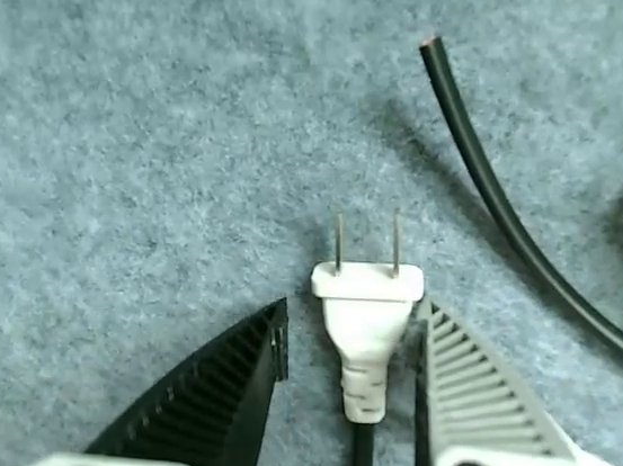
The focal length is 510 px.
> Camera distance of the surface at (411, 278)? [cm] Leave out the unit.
11
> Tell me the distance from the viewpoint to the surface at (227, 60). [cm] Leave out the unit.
11
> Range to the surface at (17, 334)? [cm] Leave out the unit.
13
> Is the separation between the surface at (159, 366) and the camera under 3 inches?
Nope
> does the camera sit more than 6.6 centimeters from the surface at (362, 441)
Yep
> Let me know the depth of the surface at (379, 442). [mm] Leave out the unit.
127
